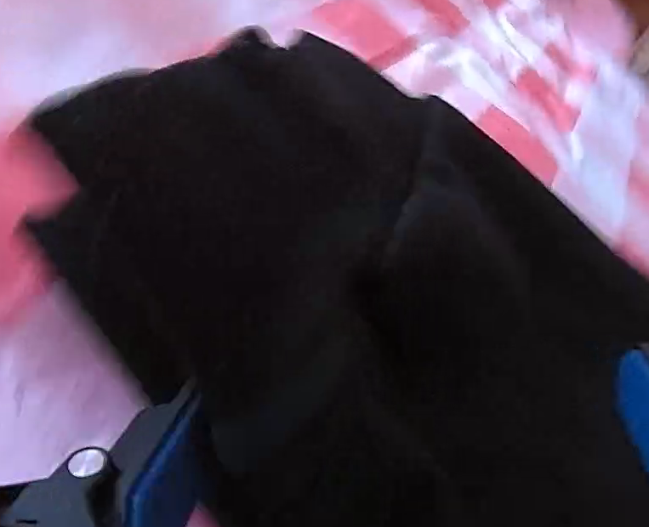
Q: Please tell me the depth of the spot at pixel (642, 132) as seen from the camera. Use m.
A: approx. 0.415 meters
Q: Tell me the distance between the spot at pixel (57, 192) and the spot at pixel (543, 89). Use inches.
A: approx. 13.4 inches
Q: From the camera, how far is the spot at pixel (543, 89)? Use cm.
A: approx. 35.4 centimeters
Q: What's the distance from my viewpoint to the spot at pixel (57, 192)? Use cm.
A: approx. 14.7 centimeters
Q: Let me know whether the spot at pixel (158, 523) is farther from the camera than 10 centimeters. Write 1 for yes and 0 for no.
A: 0
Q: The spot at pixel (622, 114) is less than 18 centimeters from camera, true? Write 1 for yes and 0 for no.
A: 0
